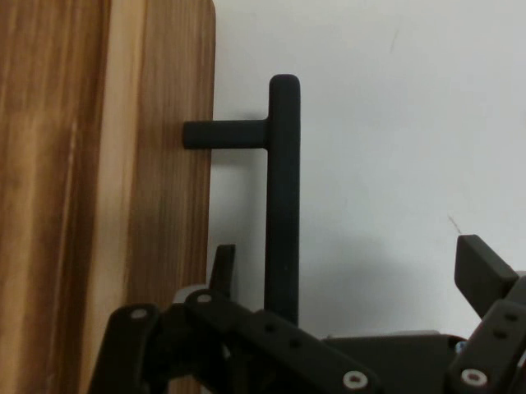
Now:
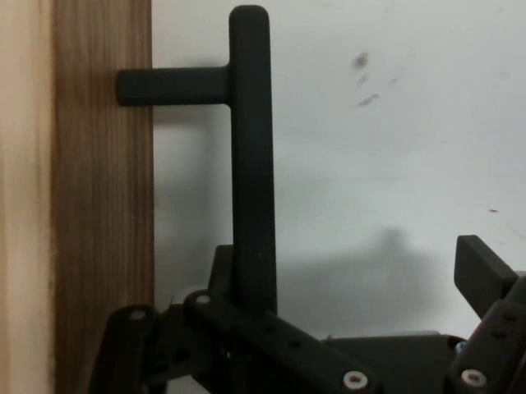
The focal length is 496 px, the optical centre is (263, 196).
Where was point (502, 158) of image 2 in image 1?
out of view
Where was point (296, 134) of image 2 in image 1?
out of view
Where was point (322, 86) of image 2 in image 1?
out of view
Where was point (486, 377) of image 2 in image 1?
on the gripper
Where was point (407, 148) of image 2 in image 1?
out of view
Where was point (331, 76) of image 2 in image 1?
out of view
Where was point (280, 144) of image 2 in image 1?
out of view
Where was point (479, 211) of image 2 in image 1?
out of view
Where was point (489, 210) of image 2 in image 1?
out of view
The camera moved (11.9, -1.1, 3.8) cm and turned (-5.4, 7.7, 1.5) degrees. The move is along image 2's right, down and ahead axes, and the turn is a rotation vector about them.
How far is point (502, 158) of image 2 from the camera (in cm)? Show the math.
Same point in image 1: out of view, so can't triangulate
Depth by eye ≈ 23.2 cm
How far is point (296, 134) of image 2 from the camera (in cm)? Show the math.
Same point in image 1: out of view, so can't triangulate
Depth by eye ≈ 23.9 cm
